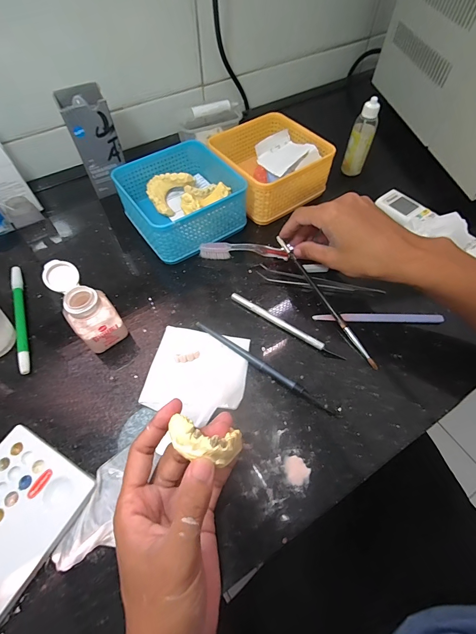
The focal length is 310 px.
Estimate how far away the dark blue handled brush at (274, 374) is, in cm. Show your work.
Edges: (196, 324), (335, 414)
Physical size parallel to the image plane ~ 16.7 cm
Apparent size = sqrt((335 - 196)**2 + (414 - 324)**2) = 166 px
Depth = focal length * physical size / apparent size = 310 * 16.7 / 166 = 31.2 cm
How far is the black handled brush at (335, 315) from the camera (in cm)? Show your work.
Edges: (277, 235), (375, 370)
Physical size parallel to the image plane ~ 18.7 cm
Apparent size = sqrt((375 - 277)**2 + (370 - 235)**2) = 167 px
Depth = focal length * physical size / apparent size = 310 * 18.7 / 167 = 34.7 cm
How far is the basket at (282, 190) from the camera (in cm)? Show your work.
Edges: (246, 197), (335, 148)
Physical size parallel to the image plane ~ 14.6 cm
Apparent size = sqrt((335 - 246)**2 + (197 - 148)**2) = 102 px
Depth = focal length * physical size / apparent size = 310 * 14.6 / 102 = 44.4 cm
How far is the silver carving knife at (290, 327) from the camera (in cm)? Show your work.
Edges: (230, 295), (344, 360)
Physical size parallel to the image plane ~ 14.2 cm
Apparent size = sqrt((344 - 230)**2 + (360 - 295)**2) = 131 px
Depth = focal length * physical size / apparent size = 310 * 14.2 / 131 = 33.6 cm
